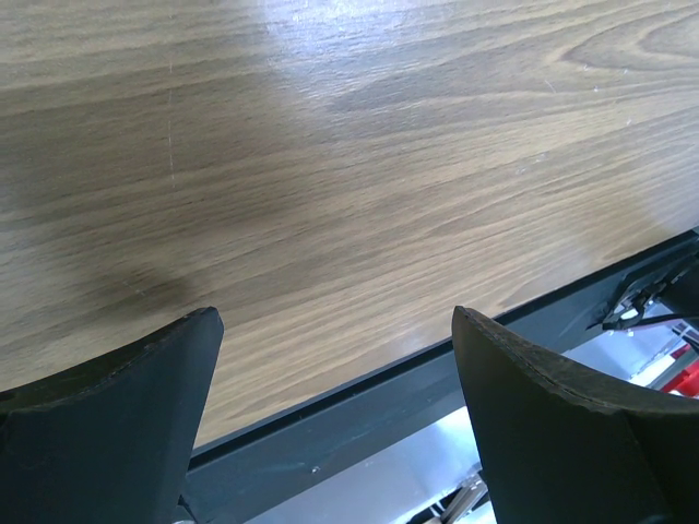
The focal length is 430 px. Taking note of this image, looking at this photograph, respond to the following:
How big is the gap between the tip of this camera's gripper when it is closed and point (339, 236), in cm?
3.5

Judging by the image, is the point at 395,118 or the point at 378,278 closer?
the point at 395,118

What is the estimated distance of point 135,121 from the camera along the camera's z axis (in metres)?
0.10

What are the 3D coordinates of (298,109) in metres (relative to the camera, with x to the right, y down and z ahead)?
(-0.016, -0.046, 0.123)

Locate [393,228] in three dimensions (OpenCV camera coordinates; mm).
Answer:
(18, -17, 182)

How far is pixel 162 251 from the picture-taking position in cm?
13.4

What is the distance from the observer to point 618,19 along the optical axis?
16.1 cm

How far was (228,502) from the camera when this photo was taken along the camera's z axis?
0.979 ft

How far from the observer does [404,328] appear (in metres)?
0.25

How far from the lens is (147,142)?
10.9 centimetres

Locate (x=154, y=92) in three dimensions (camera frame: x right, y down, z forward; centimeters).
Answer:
(-4.8, -4.2, 10.2)

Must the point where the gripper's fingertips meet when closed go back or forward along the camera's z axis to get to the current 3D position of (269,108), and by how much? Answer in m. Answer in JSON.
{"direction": "back", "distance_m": 0.031}

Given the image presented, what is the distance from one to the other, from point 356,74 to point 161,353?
93 mm

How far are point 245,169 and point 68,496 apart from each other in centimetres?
9.0

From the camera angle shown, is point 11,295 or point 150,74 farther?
point 11,295

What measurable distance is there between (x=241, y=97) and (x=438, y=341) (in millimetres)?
217

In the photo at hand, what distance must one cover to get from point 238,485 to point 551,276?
26.1 centimetres

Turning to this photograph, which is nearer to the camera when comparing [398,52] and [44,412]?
[44,412]

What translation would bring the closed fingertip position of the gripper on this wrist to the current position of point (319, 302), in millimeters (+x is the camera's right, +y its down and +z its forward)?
(-9, -1, 44)

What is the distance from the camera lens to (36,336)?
0.13 meters

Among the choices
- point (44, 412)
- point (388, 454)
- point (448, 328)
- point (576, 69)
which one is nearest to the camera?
point (44, 412)

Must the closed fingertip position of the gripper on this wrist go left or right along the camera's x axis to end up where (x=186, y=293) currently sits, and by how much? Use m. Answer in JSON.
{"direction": "left", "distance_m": 0.053}

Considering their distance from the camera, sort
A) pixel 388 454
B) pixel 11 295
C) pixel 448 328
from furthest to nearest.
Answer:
pixel 388 454
pixel 448 328
pixel 11 295

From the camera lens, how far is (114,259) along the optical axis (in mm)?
127

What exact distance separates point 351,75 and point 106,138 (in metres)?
0.07

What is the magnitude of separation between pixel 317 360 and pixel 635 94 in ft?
0.67

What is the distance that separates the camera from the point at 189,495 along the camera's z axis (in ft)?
0.86
